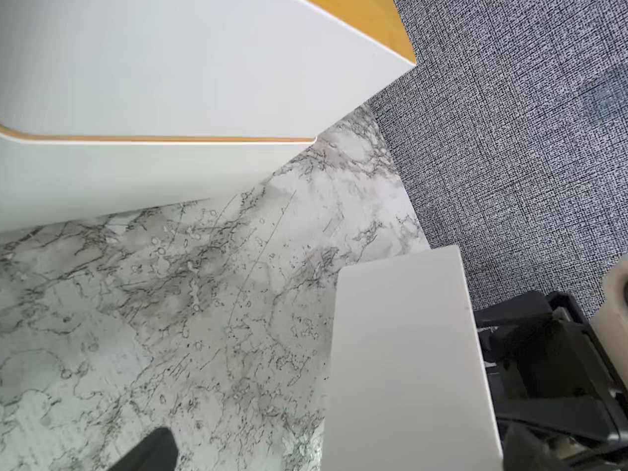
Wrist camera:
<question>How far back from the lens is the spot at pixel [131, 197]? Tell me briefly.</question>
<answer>Roughly 21.7 cm.</answer>
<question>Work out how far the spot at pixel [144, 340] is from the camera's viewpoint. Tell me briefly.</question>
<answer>Roughly 22.0 cm.</answer>
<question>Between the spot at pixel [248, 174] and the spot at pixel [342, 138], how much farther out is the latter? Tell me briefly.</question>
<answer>By about 25.3 cm.</answer>
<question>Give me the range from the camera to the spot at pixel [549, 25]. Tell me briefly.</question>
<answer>It's roughly 53.6 cm from the lens.</answer>
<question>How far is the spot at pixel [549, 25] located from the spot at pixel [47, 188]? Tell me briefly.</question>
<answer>About 69.6 cm.</answer>
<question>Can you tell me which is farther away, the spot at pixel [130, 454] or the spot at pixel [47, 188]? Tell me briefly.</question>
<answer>The spot at pixel [47, 188] is deeper.</answer>
